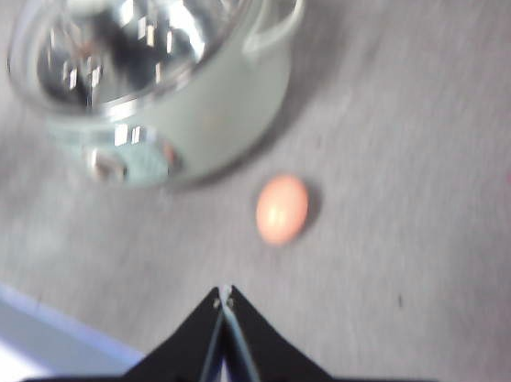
<question>The arm sets a ruler down so it separates the lid from the brown egg at (283,201). Which side of the ruler is the brown egg at (283,201) on in the image, right or left?</question>
<answer>Right.</answer>
<question>Which half of the photo would you search to find the lid, left or right?</question>
<answer>Left.</answer>
